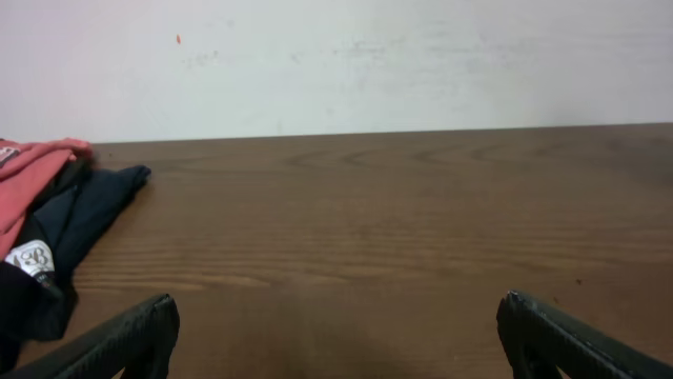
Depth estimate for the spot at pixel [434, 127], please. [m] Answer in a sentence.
From the viewpoint of this photo, the spot at pixel [434, 127] is 0.63 meters away.
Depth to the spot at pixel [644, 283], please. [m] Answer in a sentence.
The camera sees the spot at pixel [644, 283] at a depth of 0.31 meters.
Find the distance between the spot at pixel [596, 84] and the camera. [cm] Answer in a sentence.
The camera sees the spot at pixel [596, 84] at a depth of 60 centimeters.
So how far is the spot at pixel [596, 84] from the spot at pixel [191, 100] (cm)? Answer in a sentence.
A straight line from the spot at pixel [596, 84] to the spot at pixel [191, 100] would be 71 centimeters long.
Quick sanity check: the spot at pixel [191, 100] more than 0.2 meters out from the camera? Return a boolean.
true
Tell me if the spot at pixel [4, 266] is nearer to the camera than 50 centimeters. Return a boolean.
true
